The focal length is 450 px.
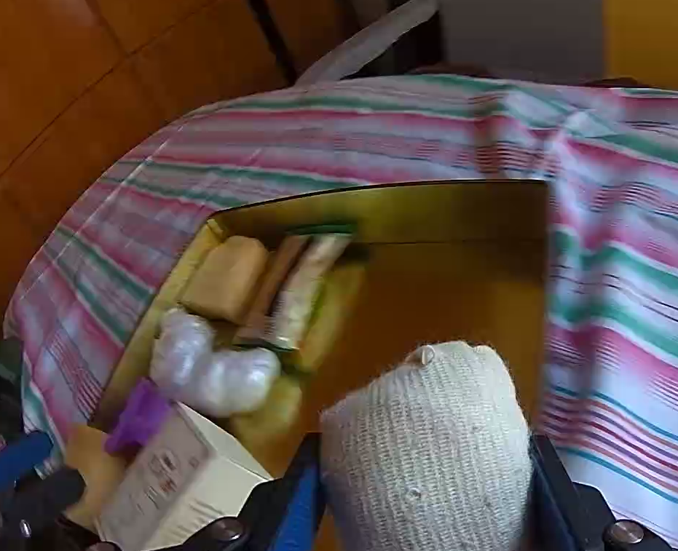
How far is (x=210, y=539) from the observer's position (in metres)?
0.073

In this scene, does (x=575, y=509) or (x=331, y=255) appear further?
(x=331, y=255)

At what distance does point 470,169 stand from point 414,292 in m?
0.132

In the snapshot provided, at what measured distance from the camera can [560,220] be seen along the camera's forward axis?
27.0 centimetres

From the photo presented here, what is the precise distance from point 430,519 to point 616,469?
13.3cm

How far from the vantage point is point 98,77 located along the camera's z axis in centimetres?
84.4

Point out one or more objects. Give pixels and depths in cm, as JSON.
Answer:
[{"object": "rolled knit sock", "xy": [427, 472], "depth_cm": 8.8}]

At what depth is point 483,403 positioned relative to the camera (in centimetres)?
9.6

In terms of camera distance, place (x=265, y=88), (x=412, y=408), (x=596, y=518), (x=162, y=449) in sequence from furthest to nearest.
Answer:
(x=265, y=88) → (x=162, y=449) → (x=412, y=408) → (x=596, y=518)

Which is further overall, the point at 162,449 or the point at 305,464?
the point at 162,449

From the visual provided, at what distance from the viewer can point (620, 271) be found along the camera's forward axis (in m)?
0.226

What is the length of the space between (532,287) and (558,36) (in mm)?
752

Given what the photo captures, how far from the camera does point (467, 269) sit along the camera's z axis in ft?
0.930

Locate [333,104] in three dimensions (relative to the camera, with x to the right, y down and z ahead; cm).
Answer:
(-1.4, -21.2, 53.1)

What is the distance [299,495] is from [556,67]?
951 mm

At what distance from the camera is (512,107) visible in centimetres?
37.3

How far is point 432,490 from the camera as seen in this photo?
0.086 meters

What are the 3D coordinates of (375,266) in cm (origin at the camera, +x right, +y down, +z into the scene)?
(2.6, -0.6, 32.0)
